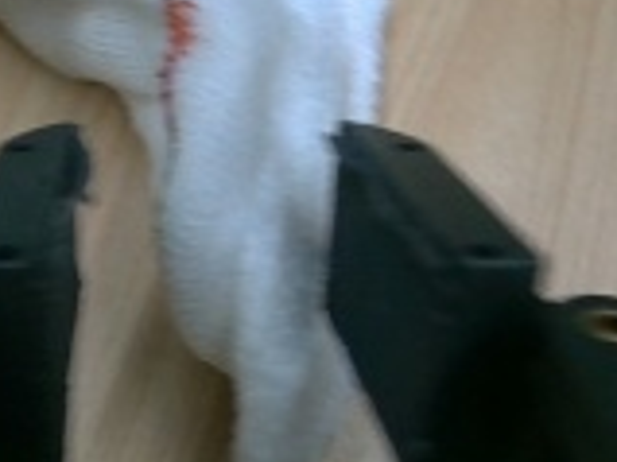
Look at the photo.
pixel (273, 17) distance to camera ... 0.119m
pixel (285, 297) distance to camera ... 0.101m
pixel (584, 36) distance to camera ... 0.159m
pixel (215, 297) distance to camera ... 0.099m
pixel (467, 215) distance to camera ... 0.083m
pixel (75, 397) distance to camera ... 0.118m
